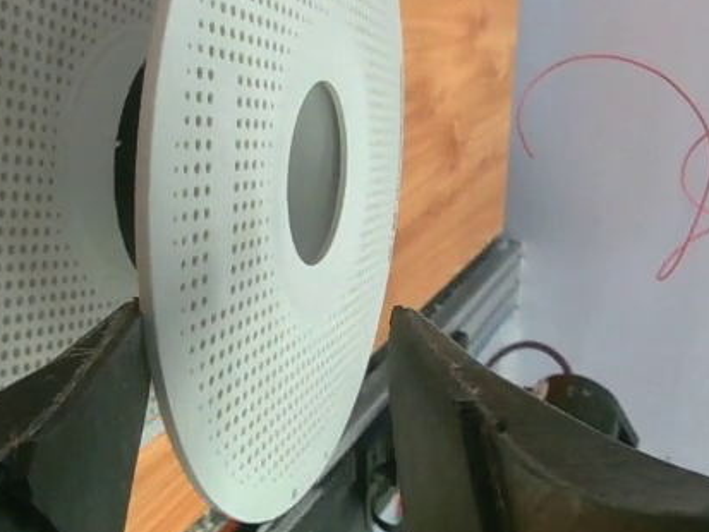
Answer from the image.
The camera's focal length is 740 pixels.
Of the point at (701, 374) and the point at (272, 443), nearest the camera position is the point at (272, 443).
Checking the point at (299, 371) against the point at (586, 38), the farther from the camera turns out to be the point at (586, 38).
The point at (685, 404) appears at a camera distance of eighty-one centimetres.
